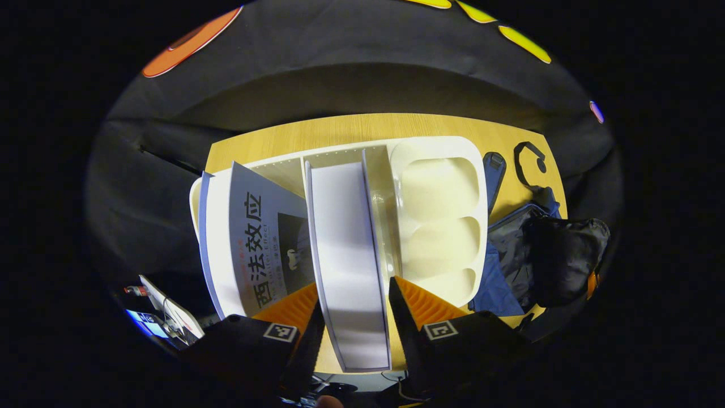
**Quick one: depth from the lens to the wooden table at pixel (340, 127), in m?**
Depth: 0.346m.

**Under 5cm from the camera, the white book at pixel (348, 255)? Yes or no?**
no

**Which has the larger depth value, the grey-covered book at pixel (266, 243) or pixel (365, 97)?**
That would be pixel (365, 97).

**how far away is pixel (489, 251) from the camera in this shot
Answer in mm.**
The camera is 294mm from pixel (489, 251).

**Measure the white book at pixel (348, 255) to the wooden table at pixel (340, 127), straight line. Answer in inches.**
Estimated: 13.2in.

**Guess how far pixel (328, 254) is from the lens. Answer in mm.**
It's roughly 95mm from the lens.

